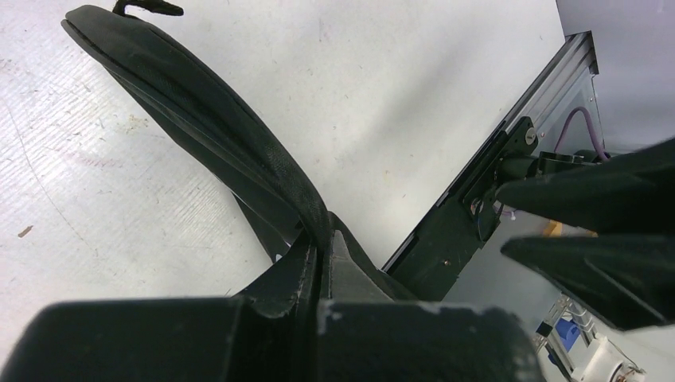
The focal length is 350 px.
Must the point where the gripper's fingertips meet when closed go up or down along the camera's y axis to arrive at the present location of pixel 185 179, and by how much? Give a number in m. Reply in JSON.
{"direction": "up", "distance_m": 0.033}

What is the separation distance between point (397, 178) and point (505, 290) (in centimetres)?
40.5

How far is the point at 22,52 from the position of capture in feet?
0.839

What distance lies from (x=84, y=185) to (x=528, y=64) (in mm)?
631

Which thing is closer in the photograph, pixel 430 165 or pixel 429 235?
pixel 430 165

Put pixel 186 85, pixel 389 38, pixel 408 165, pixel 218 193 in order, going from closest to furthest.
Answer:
pixel 186 85 → pixel 218 193 → pixel 389 38 → pixel 408 165

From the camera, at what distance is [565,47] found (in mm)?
608

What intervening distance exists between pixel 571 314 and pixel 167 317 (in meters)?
1.096

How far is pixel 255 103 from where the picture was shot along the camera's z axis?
35.2cm

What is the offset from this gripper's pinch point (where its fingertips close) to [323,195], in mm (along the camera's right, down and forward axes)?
(-10, -17, 271)

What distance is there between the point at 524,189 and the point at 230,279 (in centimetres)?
31.0

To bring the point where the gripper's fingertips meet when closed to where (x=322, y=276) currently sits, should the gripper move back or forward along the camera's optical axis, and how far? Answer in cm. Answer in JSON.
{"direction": "back", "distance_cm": 5.7}

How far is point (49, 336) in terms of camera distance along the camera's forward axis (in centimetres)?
3.2

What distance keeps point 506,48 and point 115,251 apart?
22.93 inches

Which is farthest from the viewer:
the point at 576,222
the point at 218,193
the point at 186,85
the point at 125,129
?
the point at 218,193

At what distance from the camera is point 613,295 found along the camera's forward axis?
17.8 centimetres

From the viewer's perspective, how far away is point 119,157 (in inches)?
11.94

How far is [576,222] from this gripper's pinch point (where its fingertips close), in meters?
0.165

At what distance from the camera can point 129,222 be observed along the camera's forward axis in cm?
32.0

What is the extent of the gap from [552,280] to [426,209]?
0.332m

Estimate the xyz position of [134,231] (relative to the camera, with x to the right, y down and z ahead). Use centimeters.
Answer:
(-19.0, 3.4, 32.3)

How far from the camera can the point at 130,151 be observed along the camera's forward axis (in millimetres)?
306

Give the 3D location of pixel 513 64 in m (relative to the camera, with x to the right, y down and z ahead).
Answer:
(0.283, -0.208, 0.542)

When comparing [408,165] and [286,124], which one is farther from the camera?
[408,165]

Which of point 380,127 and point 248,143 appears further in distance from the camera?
point 380,127

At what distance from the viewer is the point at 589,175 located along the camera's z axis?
186 mm

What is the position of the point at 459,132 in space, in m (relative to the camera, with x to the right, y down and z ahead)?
(0.186, -0.095, 0.516)
